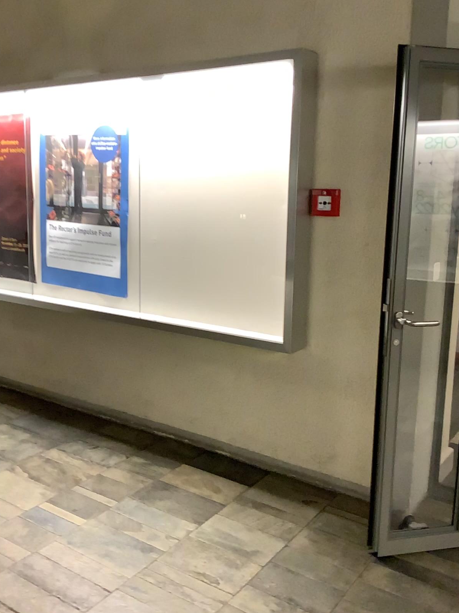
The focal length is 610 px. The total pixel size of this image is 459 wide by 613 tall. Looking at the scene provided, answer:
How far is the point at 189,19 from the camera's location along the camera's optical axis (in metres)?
3.33

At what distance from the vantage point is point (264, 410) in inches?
135

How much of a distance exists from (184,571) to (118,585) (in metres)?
0.27

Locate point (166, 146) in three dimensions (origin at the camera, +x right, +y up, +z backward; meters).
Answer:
(-0.36, 0.93, -3.51)

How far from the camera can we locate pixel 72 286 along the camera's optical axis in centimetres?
412

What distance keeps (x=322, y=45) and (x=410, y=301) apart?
1.31 m

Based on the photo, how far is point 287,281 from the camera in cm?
316

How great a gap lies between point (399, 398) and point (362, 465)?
49 cm

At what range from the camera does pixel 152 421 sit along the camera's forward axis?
392 centimetres

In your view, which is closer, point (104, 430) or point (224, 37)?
point (224, 37)

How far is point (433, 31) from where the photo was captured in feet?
8.60

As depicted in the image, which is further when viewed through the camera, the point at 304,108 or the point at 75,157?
the point at 75,157

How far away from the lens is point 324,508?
3.06 metres

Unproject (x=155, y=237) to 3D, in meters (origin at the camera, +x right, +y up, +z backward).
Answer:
(-0.45, 0.41, -3.66)

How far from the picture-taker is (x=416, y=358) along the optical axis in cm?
294

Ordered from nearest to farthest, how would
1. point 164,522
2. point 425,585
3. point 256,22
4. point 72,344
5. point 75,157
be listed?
point 425,585 < point 164,522 < point 256,22 < point 75,157 < point 72,344

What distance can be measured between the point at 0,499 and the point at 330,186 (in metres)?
2.29

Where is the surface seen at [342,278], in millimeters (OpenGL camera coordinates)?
(566, 142, -3057)

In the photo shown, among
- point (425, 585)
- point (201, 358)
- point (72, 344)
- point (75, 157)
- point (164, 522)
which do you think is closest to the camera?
point (425, 585)

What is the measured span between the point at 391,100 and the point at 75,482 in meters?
2.50

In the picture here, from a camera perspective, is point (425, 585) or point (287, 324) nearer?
point (425, 585)

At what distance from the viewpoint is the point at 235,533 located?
9.27 ft

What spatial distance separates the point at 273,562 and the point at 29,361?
2643 millimetres
